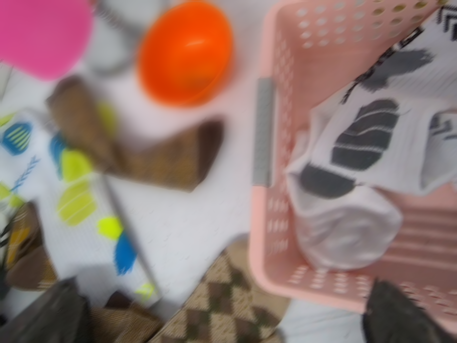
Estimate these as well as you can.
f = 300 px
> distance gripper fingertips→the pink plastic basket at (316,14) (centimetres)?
22.7 cm
